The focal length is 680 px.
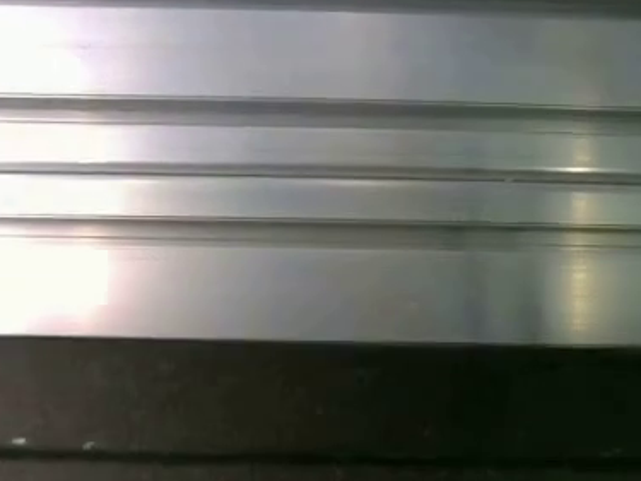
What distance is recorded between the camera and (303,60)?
23.1 centimetres

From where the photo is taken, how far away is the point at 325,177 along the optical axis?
0.757 feet

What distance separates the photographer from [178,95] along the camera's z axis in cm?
23.2

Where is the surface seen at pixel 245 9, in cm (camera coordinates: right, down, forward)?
(-2.5, -7.6, 23.4)

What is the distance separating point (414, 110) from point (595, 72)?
0.062m

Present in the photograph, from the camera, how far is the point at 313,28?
0.232 metres

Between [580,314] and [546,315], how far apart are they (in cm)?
1.2

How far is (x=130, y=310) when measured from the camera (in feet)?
0.755

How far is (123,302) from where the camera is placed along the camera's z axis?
230 millimetres

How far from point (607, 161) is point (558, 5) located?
0.178ft

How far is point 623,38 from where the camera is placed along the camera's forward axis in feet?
0.752

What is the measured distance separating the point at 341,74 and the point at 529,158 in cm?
6.8

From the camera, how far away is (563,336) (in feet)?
0.735

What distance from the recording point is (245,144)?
231 mm

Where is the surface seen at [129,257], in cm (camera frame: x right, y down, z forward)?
(-6.4, 0.6, 23.2)

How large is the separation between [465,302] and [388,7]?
101 millimetres

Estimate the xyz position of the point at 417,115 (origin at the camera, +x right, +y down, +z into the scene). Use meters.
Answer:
(0.032, -0.041, 0.229)

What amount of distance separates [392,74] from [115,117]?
93 mm
